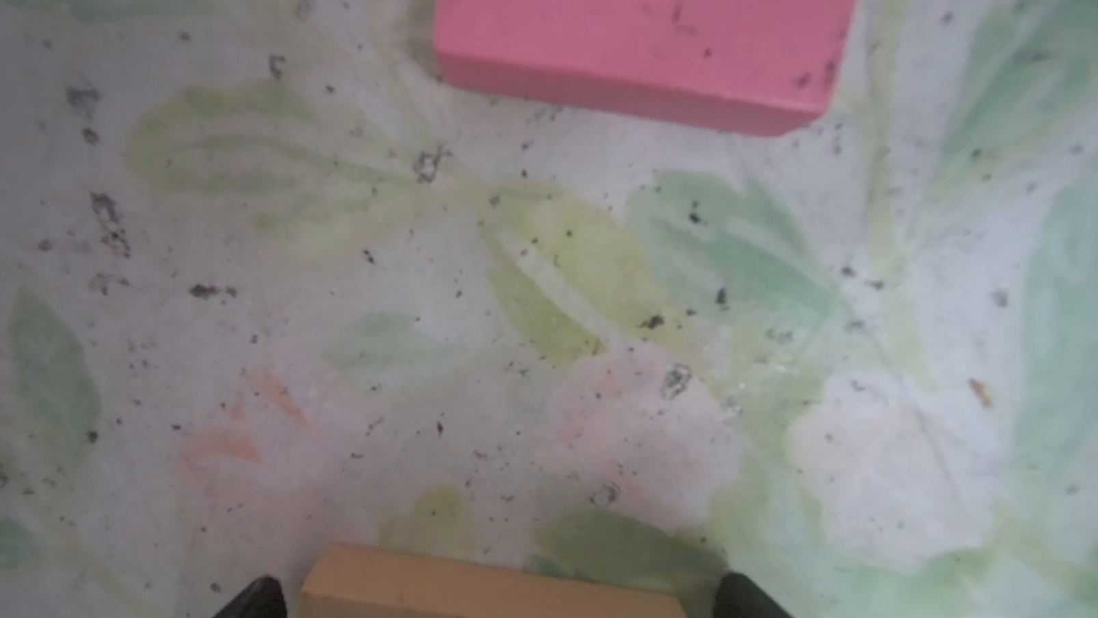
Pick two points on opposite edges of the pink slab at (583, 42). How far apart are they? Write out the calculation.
Actual span ≈ 6.0 cm
Edge pixels: (434, 42), (843, 42)
Span in pixels = 843 − 434 = 409 px
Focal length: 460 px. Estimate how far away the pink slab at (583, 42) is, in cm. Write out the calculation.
Depth = focal length × actual span / span in pixels = 460 × 6.0 / 409 = 6.7 cm
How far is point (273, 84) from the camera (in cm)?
8.5
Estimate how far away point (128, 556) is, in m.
0.103
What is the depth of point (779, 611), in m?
0.081
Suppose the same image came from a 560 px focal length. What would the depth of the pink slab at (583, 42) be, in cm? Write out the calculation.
Depth = focal length × actual span / span in pixels = 560 × 6.0 / 409 = 8.2 cm
